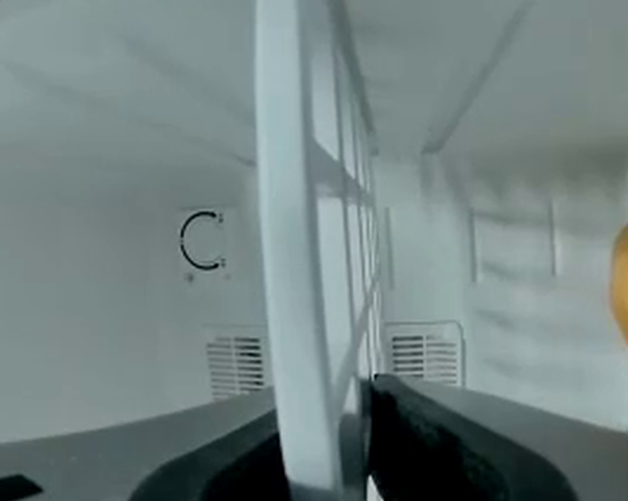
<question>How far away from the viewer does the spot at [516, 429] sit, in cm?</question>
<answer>approx. 7.0 cm</answer>
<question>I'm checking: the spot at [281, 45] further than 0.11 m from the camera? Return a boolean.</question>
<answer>false</answer>
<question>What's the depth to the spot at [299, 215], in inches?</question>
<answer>approx. 2.5 in</answer>
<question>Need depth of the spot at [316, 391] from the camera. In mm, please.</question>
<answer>approx. 66 mm</answer>
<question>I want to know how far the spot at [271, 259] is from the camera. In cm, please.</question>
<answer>approx. 6.4 cm</answer>
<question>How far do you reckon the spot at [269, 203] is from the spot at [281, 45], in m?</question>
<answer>approx. 0.029 m</answer>
